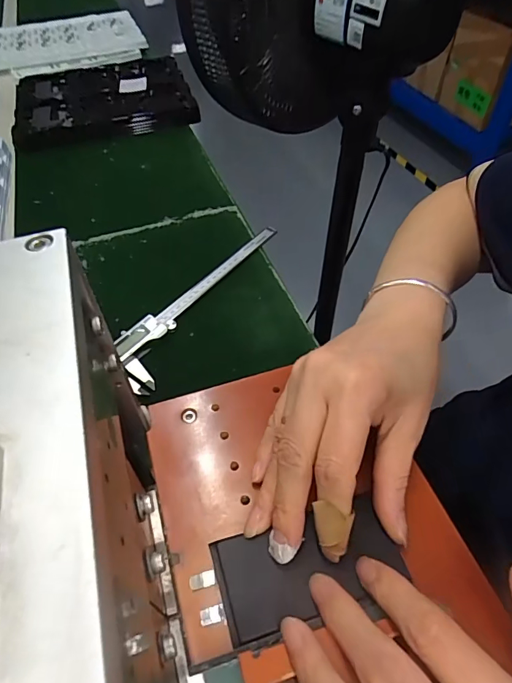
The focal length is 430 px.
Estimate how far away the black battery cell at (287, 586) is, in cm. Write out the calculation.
Edges: (222, 604), (398, 547)
Physical size ≈ 8.8 cm
Apparent size = √((398 - 222)² + (604 - 547)²) = 185 px
Distance from the camera = focal length · physical size / apparent size = 430 · 8.8 / 185 = 20.5 cm
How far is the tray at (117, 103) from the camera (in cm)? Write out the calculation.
Edges: (11, 130), (196, 101)
Physical size ≈ 36.1 cm
Apparent size = √((196 - 11)² + (130 - 101)²) = 187 px
Distance from the camera = focal length · physical size / apparent size = 430 · 36.1 / 187 = 83.0 cm
